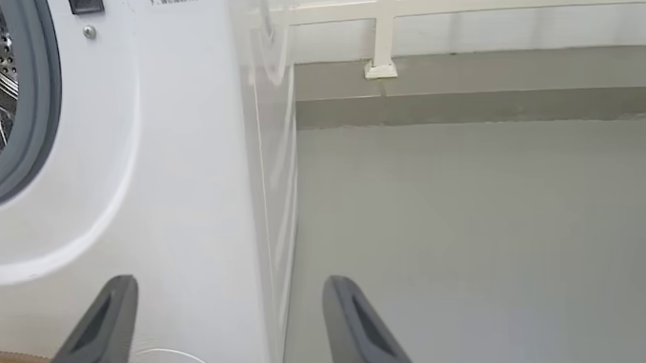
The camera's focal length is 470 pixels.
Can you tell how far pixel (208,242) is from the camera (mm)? Somewhere near 341 millimeters.
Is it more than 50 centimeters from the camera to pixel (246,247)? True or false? False.
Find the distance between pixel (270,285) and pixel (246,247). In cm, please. About 7.1 centimeters.
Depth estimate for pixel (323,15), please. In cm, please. 107.5 centimeters or so.
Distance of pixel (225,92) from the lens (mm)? Roughly 278 millimeters from the viewpoint.
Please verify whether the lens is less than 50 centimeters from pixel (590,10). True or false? False.
